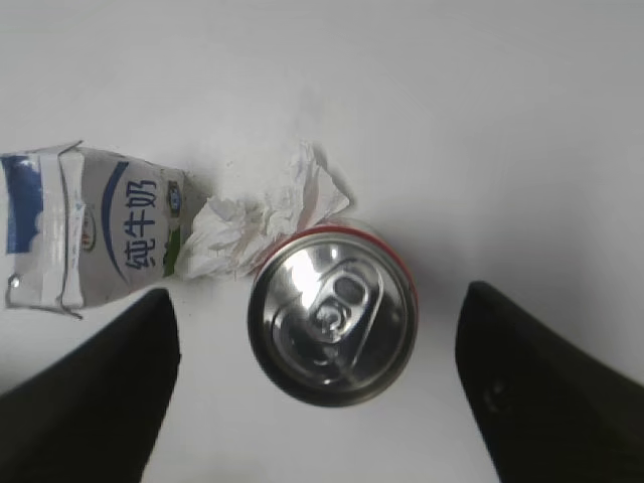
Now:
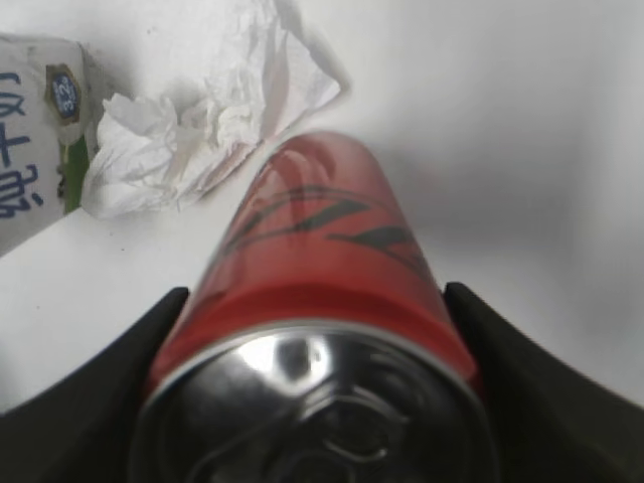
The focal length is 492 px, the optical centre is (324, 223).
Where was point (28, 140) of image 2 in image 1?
[154, 223]
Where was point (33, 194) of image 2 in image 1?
[151, 258]
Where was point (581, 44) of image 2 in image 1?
[502, 181]
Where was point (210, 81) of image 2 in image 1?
[269, 193]
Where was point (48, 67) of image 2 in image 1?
[169, 182]
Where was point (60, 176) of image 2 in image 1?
[166, 250]
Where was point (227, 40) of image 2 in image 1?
[281, 170]
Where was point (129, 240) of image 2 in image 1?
[193, 305]
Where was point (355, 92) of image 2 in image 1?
[358, 204]
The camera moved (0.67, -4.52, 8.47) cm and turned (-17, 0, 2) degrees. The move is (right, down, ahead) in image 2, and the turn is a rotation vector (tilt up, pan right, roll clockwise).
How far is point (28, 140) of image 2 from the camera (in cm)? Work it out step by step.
Match in image 1: (154, 223)
Lens distortion: small
Without the rotation = (154, 223) rotated by (17, 0, -2) degrees = (144, 79)
Disparity in x = 144 - 28 = 116 px
Pixels from centre = 144 - 324 = -180 px
Depth = (focal length * move right - pixels from centre * move ahead) / disparity = (492 * 0.67 - (-180) * 8.47) / 116 = (329.64 - (-1524.6)) / 116 = 1854.24 / 116 = 16.0 cm
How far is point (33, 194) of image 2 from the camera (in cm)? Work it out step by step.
Match in image 1: (151, 258)
Lens distortion: small
Without the rotation = (151, 258) rotated by (17, 0, -2) degrees = (146, 116)
Disparity in x = 146 - 33 = 113 px
Pixels from centre = 146 - 324 = -178 px
Depth = (focal length * move right - pixels from centre * move ahead) / disparity = (492 * 0.67 - (-178) * 8.47) / 113 = (329.64 - (-1507.66)) / 113 = 1837.3 / 113 = 16.3 cm
